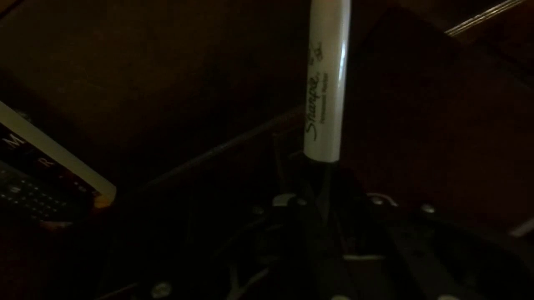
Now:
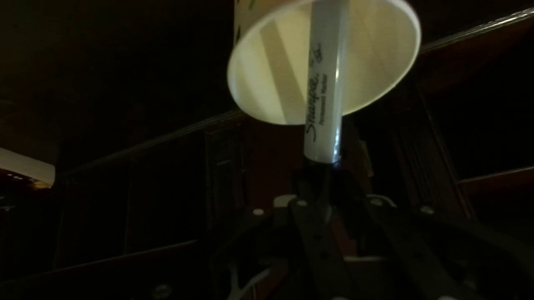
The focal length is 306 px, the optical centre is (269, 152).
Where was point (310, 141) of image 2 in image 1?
on the gripper
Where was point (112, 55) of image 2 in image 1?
[205, 29]
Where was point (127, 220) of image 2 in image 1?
[188, 228]
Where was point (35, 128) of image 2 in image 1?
[114, 129]
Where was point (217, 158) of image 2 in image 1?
[289, 151]
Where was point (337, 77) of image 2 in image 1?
moved
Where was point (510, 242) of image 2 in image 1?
on the gripper
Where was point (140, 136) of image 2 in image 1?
[208, 142]
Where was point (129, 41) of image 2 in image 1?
[222, 12]
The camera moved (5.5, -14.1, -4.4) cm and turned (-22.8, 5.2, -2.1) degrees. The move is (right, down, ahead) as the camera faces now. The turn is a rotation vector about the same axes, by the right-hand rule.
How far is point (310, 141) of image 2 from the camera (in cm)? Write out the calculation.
Match in image 1: it moves with the camera, so can't triangulate
Estimated depth ≈ 15.7 cm
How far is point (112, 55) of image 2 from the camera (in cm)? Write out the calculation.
Match in image 1: (205, 29)
Lens distortion: small
Corrected for the turn = (205, 29) rotated by (22.8, -5.2, 2.1) degrees = (159, -162)
Shift in y = -162 - 55 = -217 px
Pixels from centre = -162 - 152 = -314 px
Depth = (focal length × move down - pixels from centre × move ahead) / shift = (306 × (-14.1) - (-314) × (-4.4)) / (-217) = (-4314.6 - 1381.6) / (-217) = -5696.2 / (-217) = 26.2 cm
